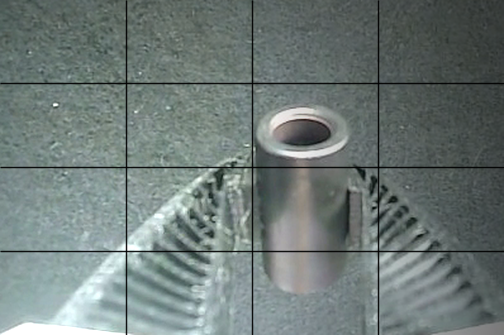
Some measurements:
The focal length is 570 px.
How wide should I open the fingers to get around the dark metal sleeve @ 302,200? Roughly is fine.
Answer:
2 cm.
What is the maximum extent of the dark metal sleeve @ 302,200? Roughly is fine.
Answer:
4 cm.
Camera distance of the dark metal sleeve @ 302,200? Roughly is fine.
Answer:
11 cm.
